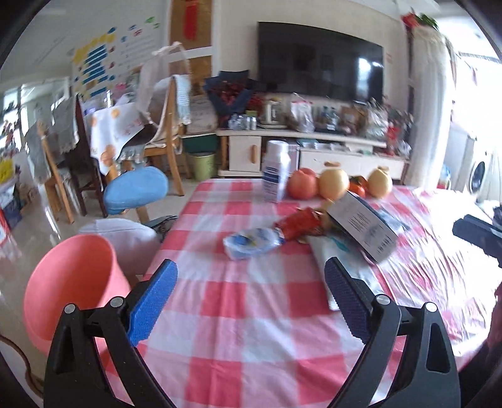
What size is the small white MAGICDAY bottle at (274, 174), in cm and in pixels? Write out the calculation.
Actual size ≈ 13.6 cm
Opposite edges: (271, 201), (279, 140)
Size in the image = √((279 − 271)² + (201 − 140)²) = 62 px
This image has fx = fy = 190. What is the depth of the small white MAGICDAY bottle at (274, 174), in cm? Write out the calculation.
Depth = focal length × actual size ÷ size in the image = 190 × 13.6 ÷ 62 = 41.7 cm
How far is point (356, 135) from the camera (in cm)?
142.6
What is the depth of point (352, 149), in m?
1.42
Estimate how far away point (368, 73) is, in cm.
122.2
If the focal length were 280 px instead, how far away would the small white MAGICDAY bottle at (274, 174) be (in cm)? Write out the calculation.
Depth = focal length × actual size ÷ size in the image = 280 × 13.6 ÷ 62 = 61.4 cm
